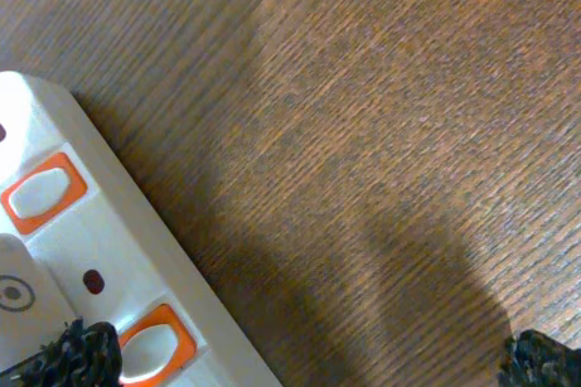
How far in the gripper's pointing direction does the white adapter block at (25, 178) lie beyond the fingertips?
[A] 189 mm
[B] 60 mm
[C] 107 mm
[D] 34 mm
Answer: [D]
